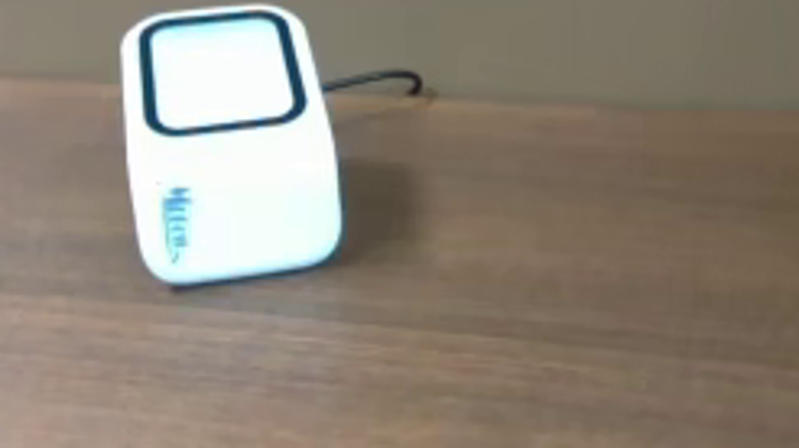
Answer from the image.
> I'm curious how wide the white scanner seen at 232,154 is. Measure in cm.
About 8.8 centimetres, judging by the image.
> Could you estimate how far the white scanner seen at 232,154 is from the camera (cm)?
Depth: 46.2 centimetres.
